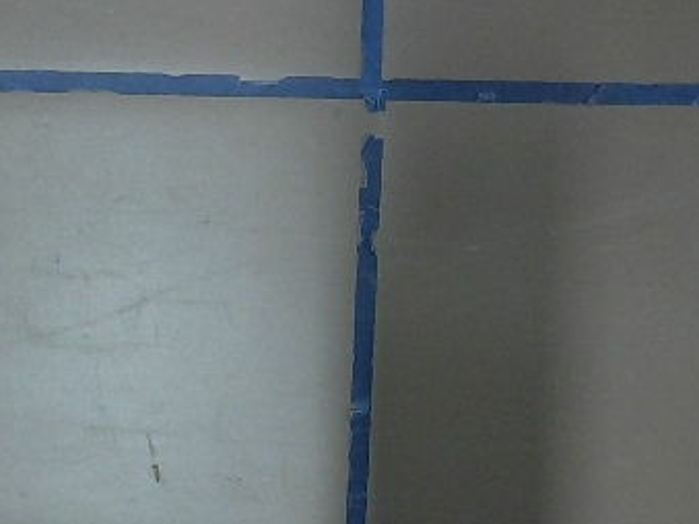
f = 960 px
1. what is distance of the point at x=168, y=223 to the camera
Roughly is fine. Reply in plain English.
I'd estimate 46 centimeters.
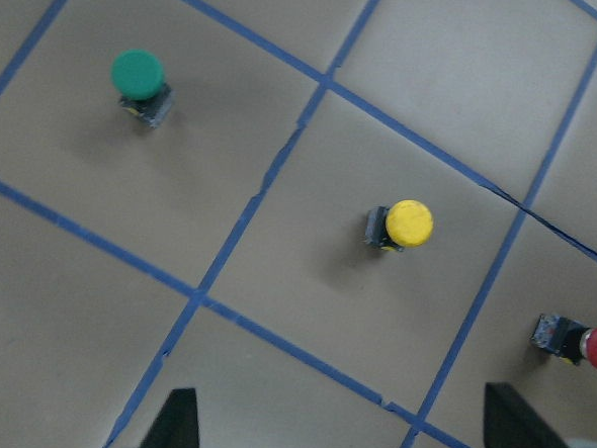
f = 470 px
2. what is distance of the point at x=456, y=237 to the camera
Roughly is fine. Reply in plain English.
I'd estimate 46 centimeters.
